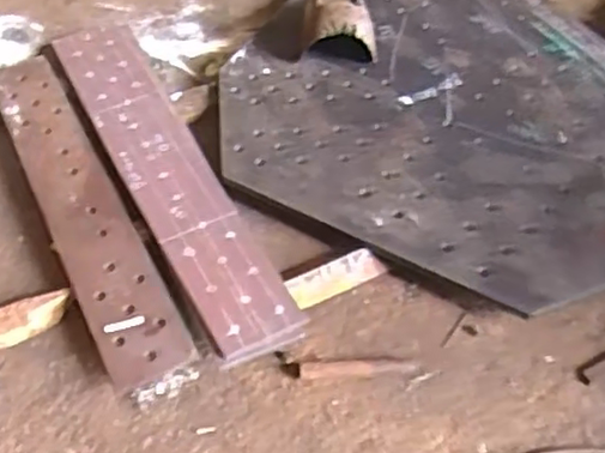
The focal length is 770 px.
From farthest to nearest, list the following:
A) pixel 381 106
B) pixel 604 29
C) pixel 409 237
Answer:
pixel 604 29 → pixel 381 106 → pixel 409 237

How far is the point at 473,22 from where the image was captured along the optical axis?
2.09m

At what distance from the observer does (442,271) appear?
164.9 cm

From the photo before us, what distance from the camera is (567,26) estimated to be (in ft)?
6.85

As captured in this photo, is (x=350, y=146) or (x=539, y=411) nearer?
(x=539, y=411)

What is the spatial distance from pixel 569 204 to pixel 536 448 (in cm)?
51.5

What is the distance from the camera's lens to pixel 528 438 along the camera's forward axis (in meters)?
1.50

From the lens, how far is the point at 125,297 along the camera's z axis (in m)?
1.55

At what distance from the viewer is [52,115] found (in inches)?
74.01

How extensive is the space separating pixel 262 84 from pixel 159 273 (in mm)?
611

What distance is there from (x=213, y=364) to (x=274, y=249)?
278 mm

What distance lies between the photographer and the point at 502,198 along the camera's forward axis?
173.7 cm

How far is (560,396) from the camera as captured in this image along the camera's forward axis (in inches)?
61.02

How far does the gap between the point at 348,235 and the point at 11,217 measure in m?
0.79

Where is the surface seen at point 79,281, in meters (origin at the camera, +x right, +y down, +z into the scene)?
(-0.468, 0.116, 1.605)

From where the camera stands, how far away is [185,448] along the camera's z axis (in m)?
1.47

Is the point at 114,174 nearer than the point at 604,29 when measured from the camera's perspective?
Yes

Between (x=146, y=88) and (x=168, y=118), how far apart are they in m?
0.11

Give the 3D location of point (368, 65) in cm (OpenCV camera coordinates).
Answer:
(16.5, -41.0, 198.2)

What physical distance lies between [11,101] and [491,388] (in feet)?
4.28

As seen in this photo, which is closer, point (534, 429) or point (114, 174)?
point (534, 429)

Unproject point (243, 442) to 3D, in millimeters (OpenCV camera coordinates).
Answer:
(-113, 395, 1481)

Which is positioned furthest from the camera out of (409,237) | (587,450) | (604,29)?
(604,29)
